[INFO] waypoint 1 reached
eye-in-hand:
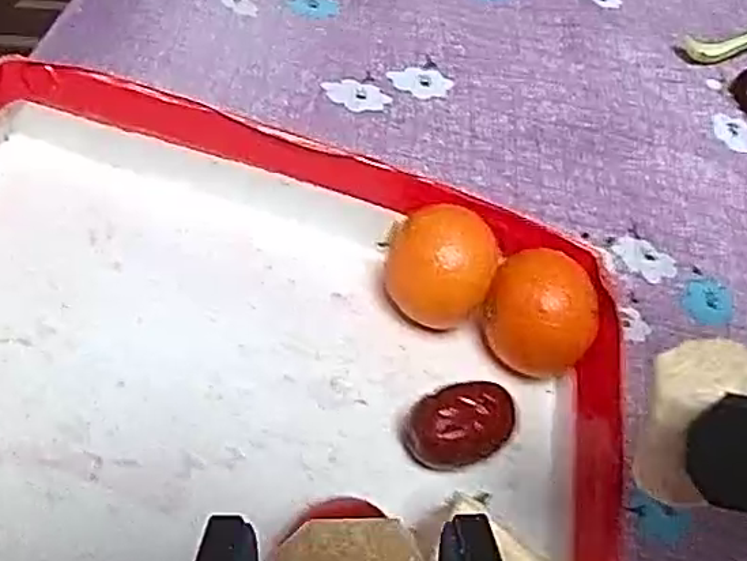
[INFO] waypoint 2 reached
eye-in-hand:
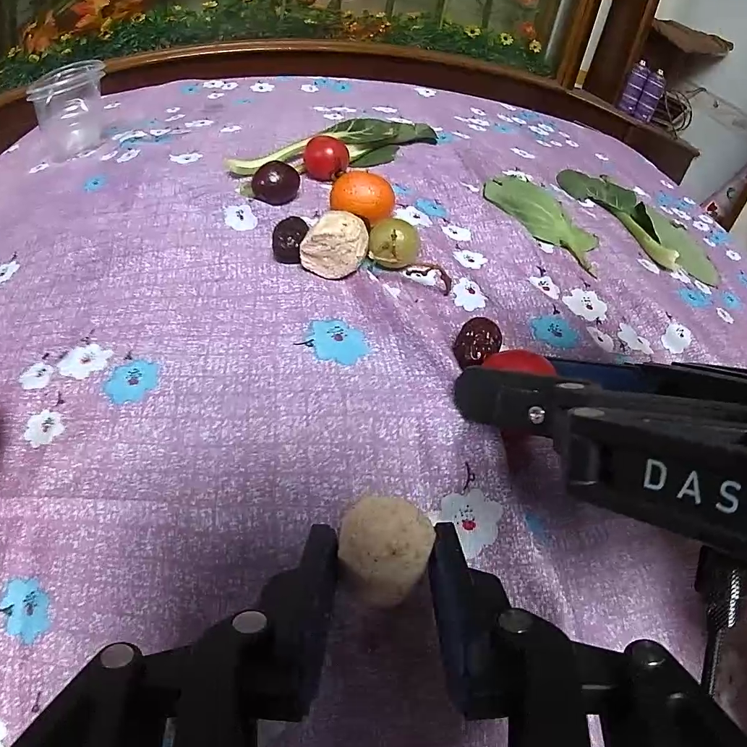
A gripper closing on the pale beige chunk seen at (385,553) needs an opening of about 23 millimetres.
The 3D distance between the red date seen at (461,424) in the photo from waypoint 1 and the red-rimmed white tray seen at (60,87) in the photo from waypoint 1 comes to 158 millimetres.
